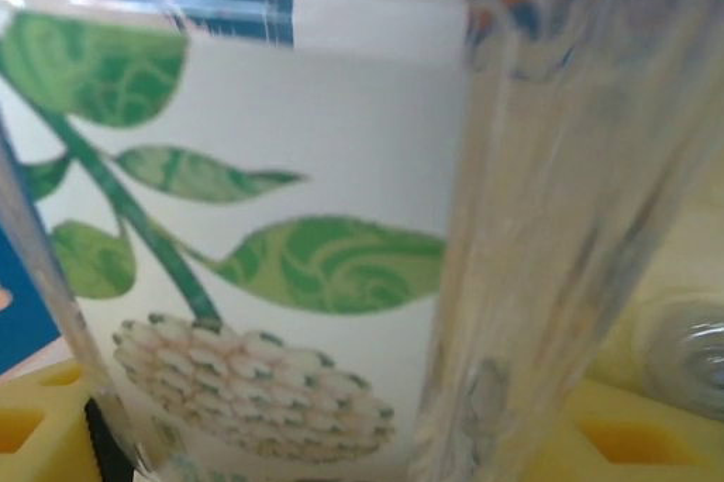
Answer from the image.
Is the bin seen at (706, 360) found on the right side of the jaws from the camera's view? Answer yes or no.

yes

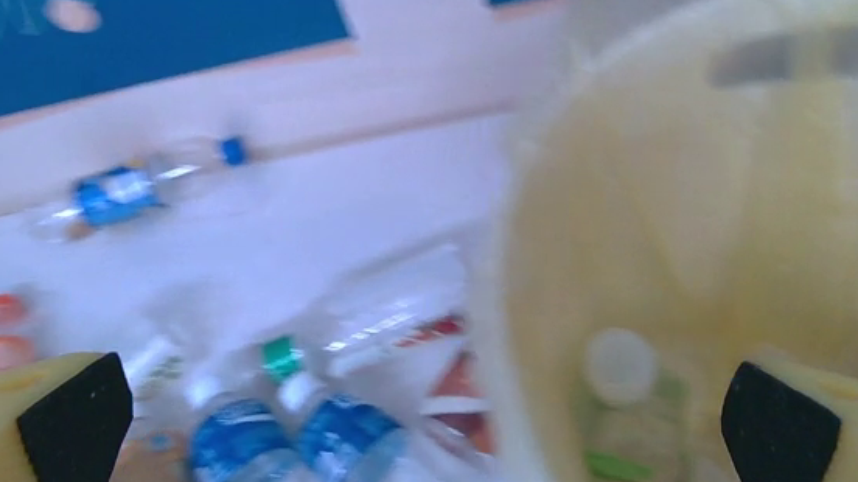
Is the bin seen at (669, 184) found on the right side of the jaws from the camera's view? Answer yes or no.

yes

